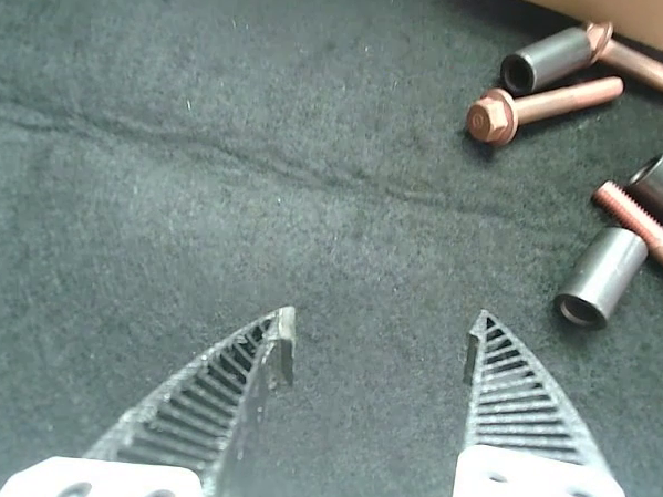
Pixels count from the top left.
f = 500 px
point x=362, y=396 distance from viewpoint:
14.9 centimetres
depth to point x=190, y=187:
16.2 centimetres
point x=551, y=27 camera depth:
21.2 centimetres
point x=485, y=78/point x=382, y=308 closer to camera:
Point x=382, y=308
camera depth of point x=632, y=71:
20.8 centimetres
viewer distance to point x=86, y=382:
13.9 centimetres
